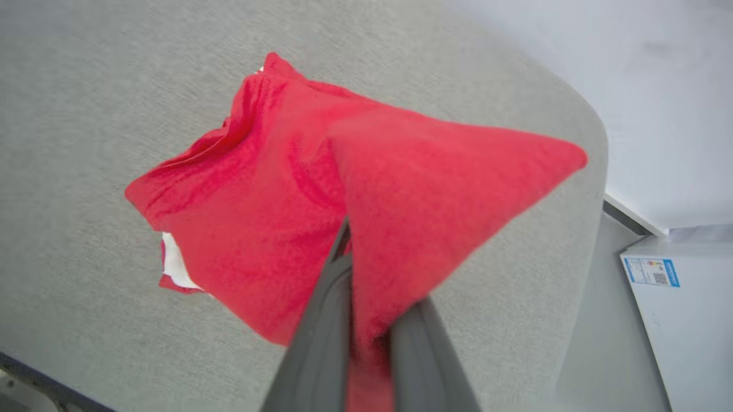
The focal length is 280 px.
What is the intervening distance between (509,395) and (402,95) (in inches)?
11.86

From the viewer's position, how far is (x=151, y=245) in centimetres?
21.1

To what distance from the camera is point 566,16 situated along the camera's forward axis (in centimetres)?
42.6

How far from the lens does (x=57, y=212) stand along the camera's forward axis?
7.94 inches

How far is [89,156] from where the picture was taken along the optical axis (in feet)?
0.68

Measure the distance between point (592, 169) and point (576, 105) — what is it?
8.4 cm

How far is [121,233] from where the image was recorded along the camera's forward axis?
0.21 metres

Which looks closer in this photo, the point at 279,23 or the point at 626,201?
the point at 279,23

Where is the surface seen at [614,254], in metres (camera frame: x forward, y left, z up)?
(0.721, -0.662, -0.139)

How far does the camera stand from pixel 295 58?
25.3cm

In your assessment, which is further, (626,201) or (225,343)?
(626,201)

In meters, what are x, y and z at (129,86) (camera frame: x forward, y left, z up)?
(0.218, 0.189, 0.093)

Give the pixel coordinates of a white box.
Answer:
[681, 321]

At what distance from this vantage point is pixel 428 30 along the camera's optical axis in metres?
0.30

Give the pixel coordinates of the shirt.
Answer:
(275, 217)

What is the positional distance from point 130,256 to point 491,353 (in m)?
0.32

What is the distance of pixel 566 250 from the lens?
29.2cm

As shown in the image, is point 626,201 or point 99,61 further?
point 626,201

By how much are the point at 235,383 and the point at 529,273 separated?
281 millimetres
